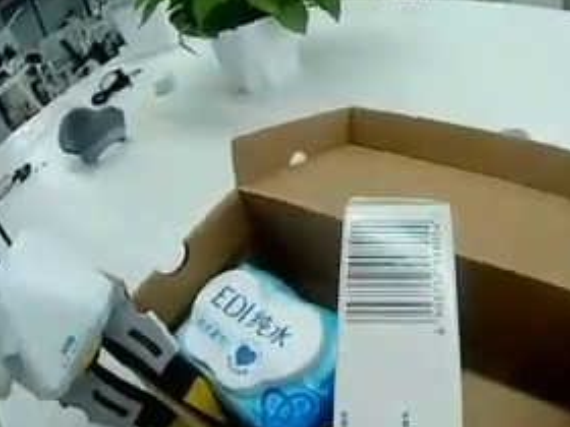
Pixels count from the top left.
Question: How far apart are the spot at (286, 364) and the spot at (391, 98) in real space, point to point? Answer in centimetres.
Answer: 43.9 cm

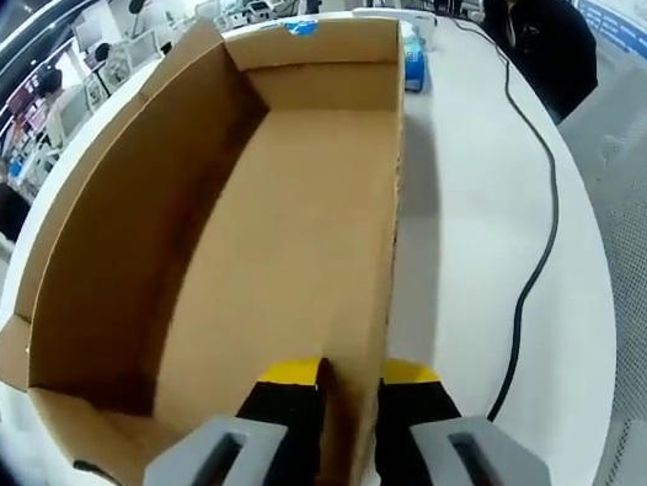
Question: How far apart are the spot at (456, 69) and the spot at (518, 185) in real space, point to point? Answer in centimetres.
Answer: 20.7 cm

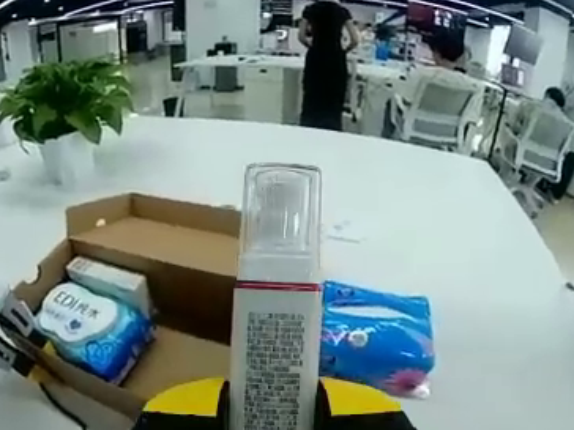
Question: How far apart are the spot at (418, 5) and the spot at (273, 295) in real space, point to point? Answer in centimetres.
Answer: 362.8 cm

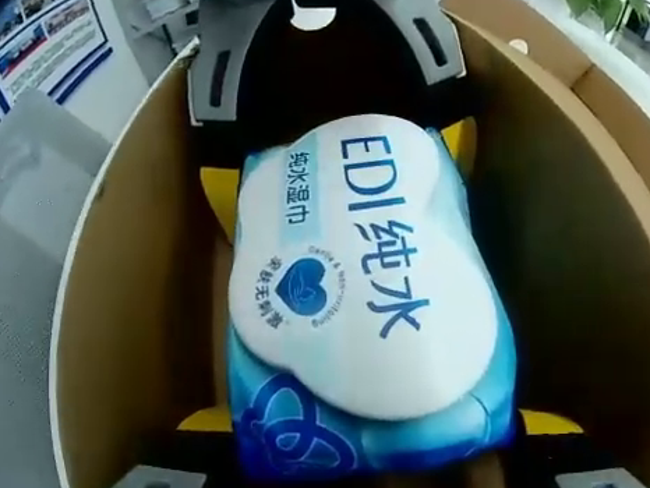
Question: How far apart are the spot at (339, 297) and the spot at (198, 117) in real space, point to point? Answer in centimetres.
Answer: 10.1 cm

